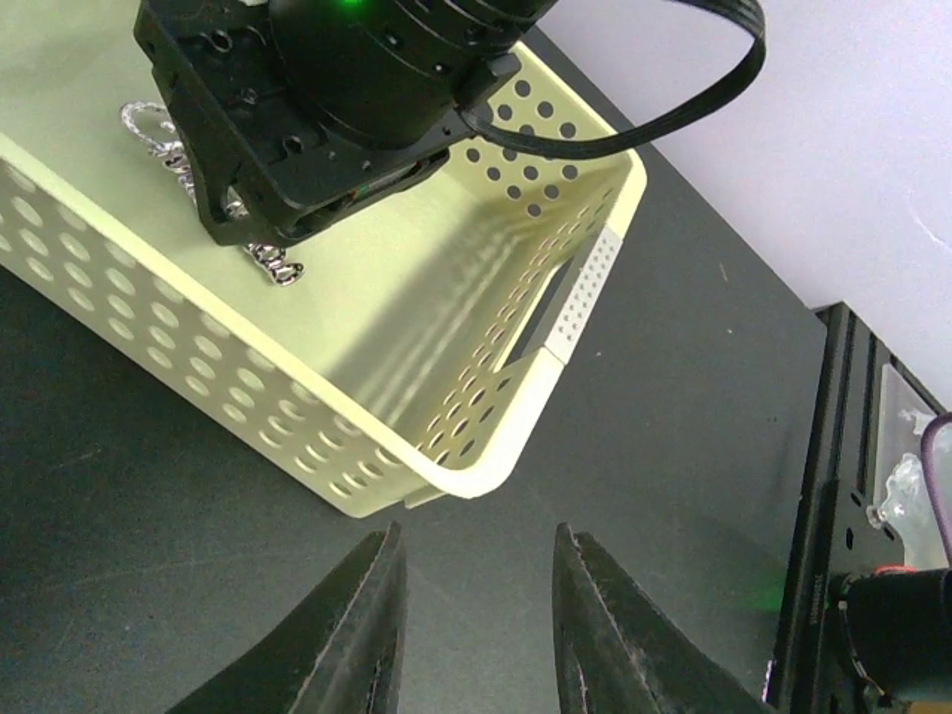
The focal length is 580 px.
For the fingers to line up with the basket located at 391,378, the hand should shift 4.1 centimeters to the left.
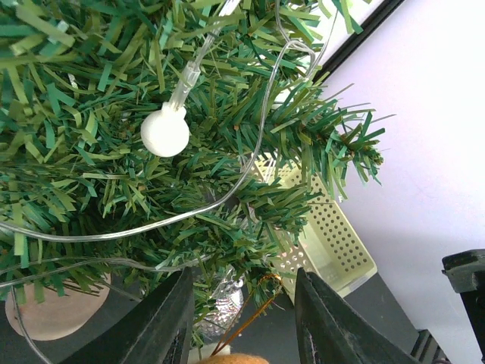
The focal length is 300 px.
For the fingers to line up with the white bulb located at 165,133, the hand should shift 2.5 centimeters to the left.
